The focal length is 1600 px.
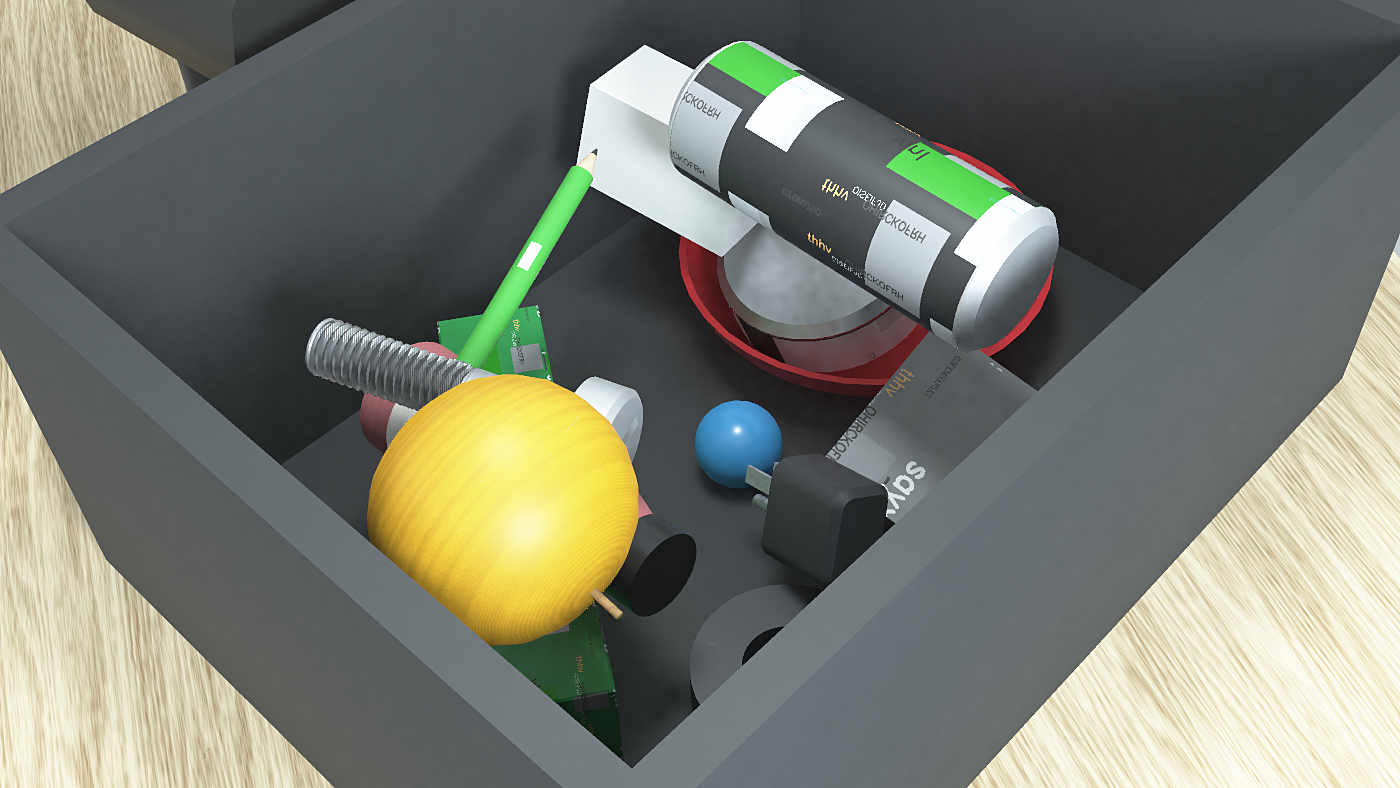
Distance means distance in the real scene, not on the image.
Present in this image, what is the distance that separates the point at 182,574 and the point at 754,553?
8.12 inches

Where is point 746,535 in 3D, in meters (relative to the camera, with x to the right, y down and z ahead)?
(0.018, 0.054, 0.610)

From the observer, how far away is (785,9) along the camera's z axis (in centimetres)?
74.0

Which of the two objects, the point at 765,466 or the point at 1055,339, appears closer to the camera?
the point at 765,466

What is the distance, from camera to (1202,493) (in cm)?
57.7

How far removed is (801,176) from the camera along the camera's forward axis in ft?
1.721

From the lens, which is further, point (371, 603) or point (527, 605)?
point (527, 605)

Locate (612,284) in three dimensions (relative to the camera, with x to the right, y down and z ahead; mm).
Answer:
(-39, -48, 705)

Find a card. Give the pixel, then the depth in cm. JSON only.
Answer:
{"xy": [929, 420], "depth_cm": 59.5}

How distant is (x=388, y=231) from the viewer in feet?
2.024

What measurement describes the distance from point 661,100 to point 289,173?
142mm

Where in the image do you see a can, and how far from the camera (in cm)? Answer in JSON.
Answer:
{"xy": [863, 195], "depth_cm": 51.3}

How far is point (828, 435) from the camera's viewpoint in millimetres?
643

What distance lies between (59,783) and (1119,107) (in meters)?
0.472

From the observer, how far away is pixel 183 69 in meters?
0.618

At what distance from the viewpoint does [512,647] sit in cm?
52.4

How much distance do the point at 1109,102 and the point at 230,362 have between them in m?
0.360

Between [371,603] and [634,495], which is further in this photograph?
[634,495]

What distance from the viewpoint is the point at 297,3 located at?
569mm
